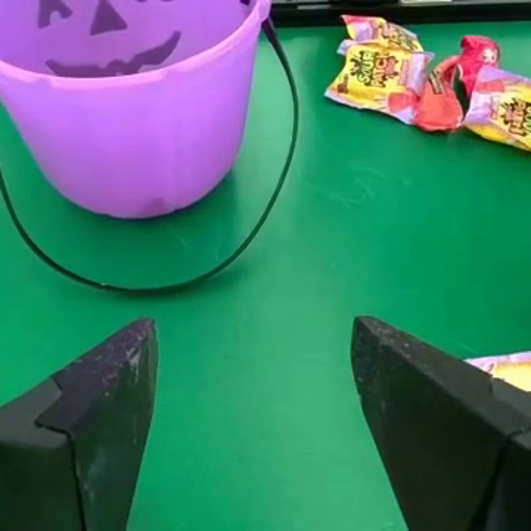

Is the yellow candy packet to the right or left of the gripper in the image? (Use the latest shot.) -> right
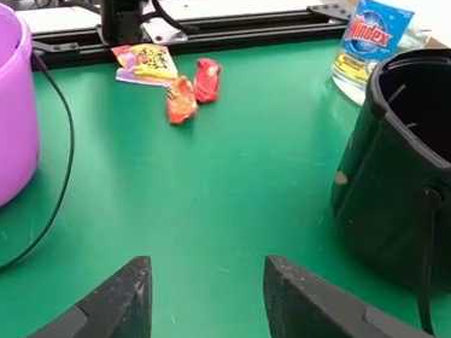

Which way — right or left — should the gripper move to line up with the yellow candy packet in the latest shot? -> left
